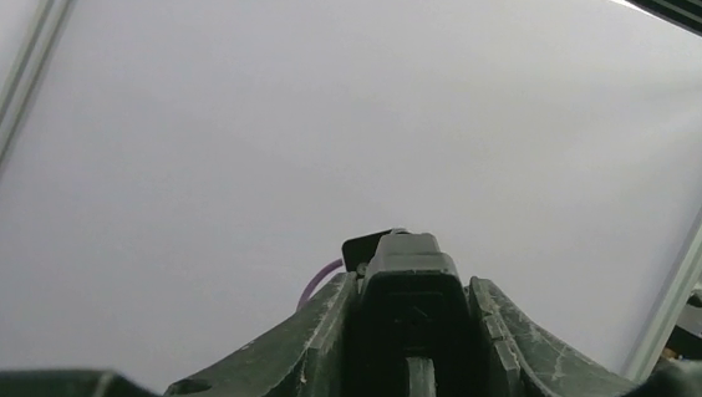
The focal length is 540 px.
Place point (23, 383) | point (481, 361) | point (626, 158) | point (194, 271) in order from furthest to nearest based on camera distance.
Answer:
1. point (194, 271)
2. point (626, 158)
3. point (481, 361)
4. point (23, 383)

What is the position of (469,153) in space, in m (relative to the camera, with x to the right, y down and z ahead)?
(0.177, -0.066, 0.782)

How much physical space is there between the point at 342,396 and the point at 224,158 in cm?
75.8

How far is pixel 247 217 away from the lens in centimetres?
83.9

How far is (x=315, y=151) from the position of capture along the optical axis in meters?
0.824

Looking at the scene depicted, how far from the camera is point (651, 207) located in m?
0.732

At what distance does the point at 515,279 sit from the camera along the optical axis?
76.3cm

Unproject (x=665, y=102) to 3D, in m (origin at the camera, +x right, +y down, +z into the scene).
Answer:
(0.458, -0.141, 0.735)

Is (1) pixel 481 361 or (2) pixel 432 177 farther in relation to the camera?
(2) pixel 432 177

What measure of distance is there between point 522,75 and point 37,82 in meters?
0.743

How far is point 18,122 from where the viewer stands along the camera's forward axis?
89.9cm

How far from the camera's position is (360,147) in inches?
31.97

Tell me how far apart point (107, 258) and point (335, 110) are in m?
0.419

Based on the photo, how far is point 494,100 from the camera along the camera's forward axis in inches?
30.67

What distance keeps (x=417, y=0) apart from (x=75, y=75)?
0.539 metres

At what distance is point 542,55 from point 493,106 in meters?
0.103

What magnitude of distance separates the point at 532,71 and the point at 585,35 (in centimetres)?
9.4

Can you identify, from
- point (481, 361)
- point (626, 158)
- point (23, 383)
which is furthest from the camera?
point (626, 158)

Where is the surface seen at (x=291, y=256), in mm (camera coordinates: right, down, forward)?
(-86, 89, 824)

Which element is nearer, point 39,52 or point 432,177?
point 432,177

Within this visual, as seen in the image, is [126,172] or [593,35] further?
[126,172]

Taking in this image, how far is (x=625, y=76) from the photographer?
74.7 centimetres

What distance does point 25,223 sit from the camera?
901 mm
